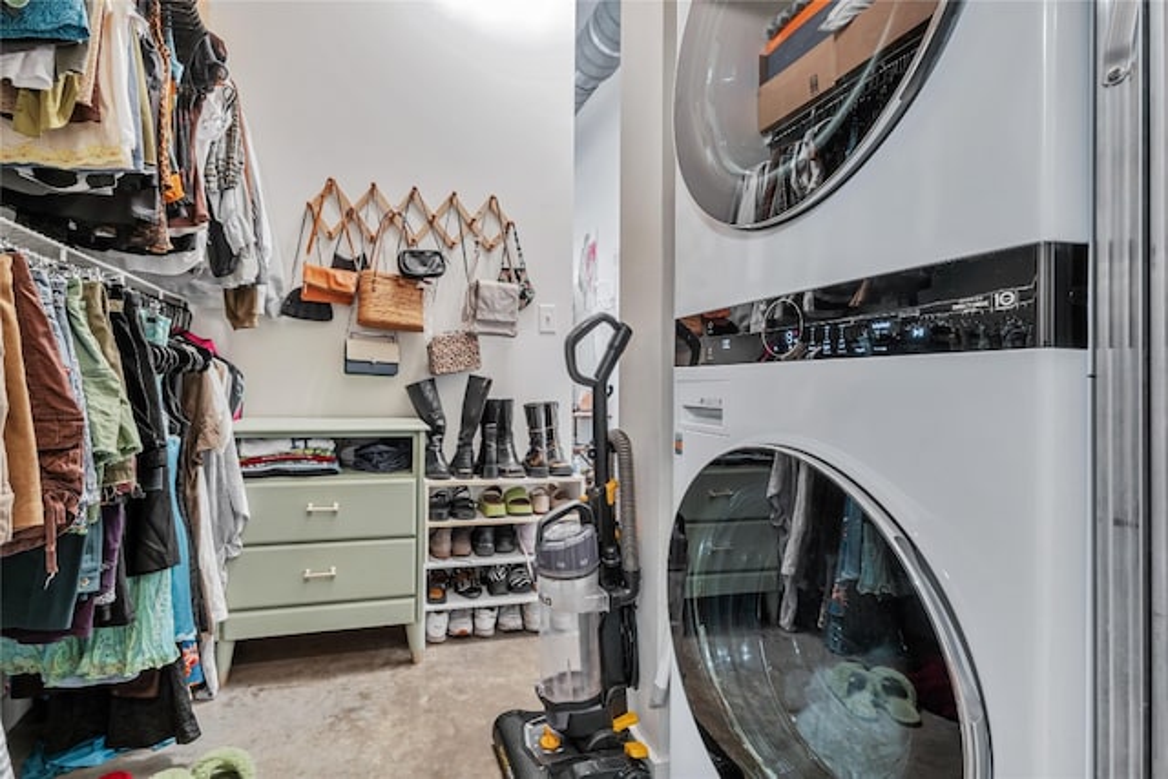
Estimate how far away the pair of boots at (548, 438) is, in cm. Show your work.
Endpoints: (547, 401), (548, 475)
Actual span ≈ 31.7 cm
Span in pixels = √((548 - 547)² + (475 - 401)²) = 74 px
Focal length ≈ 580 px
Distance from the camera = focal length × actual span / span in pixels = 580 × 31.7 / 74 = 248.5 cm
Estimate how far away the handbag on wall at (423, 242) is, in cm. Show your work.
Endpoints: (422, 208), (422, 281)
Actual span ≈ 30.7 cm
Span in pixels = 281 - 208 = 73 px
Distance from the camera = focal length × actual span / span in pixels = 580 × 30.7 / 73 = 243.9 cm
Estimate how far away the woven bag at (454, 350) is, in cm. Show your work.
Endpoints: (426, 353), (480, 353)
Actual span ≈ 23.4 cm
Span in pixels = 480 - 426 = 54 px
Distance from the camera = focal length × actual span / span in pixels = 580 × 23.4 / 54 = 251.3 cm
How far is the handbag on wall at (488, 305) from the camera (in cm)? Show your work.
Endpoints: (491, 280), (491, 336)
Actual span ≈ 24.7 cm
Span in pixels = 336 - 280 = 56 px
Distance from the camera = focal length × actual span / span in pixels = 580 × 24.7 / 56 = 255.8 cm
